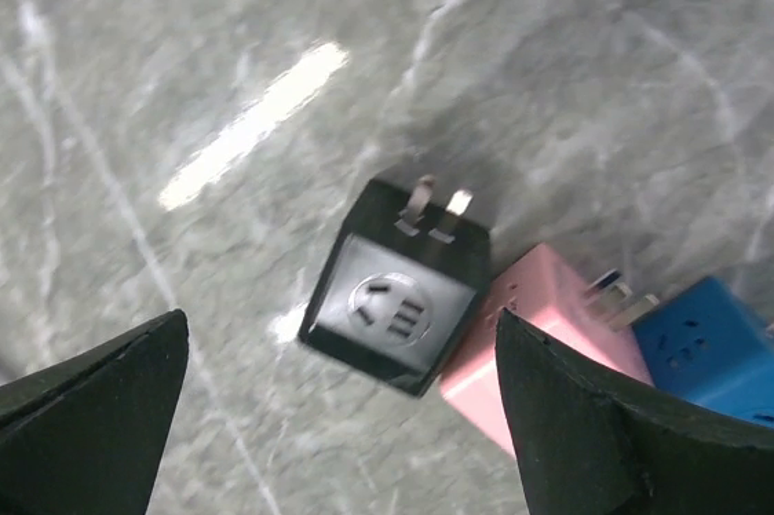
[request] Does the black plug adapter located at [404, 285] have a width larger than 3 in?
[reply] No.
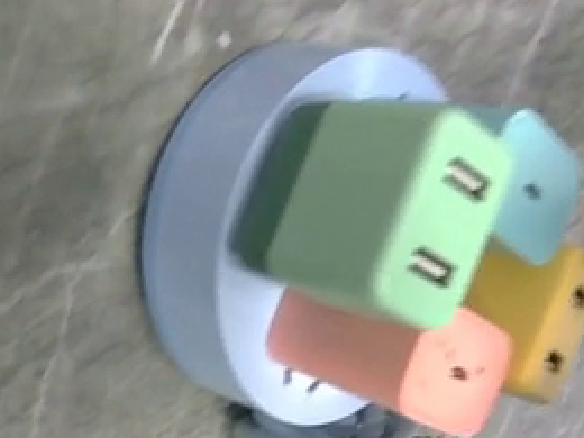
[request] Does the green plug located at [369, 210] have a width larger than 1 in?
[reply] Yes.
